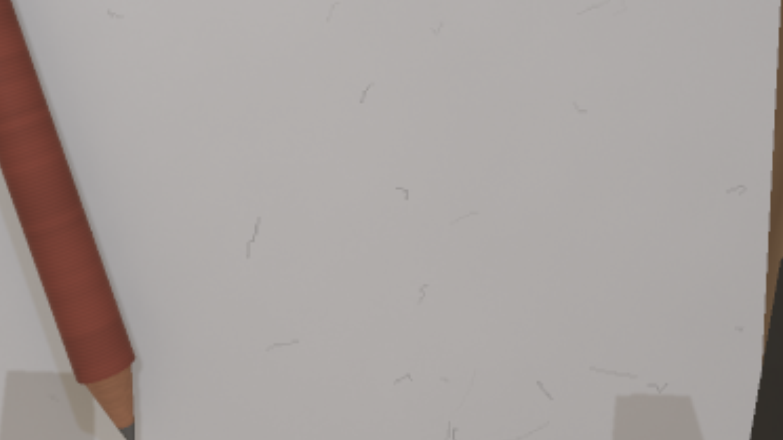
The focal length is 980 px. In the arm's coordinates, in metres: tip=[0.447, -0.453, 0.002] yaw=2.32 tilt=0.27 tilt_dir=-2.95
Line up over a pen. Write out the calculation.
Pen: pixel (11, 102)
Going straight down, the gripper lands at: (248, 195)
Error right in the image ≈ -0.037 m
Error up in the image ≈ 0.016 m
Image right, in the arm's axes = (cos(yaw), sin(yaw)) = (cos(2.32), sin(2.32)) = (-0.681, 0.732)
Image up, in the arm's axes = (-sin(yaw), cos(yaw)) = (-0.732, -0.681)
Move = error right · image right + error up · image up = -0.037 · (-0.681, 0.732) + 0.016 · (-0.732, -0.681) = (0.013, -0.038) m
New position = tip + move = (0.447, -0.453) + (0.013, -0.038) = (0.460, -0.491) m
Length of the move = √(0.013² + (-0.038)²) = 0.040 m
Lined up before the move (within 0.02 m)? 0.040 ≥ 0.02, so no
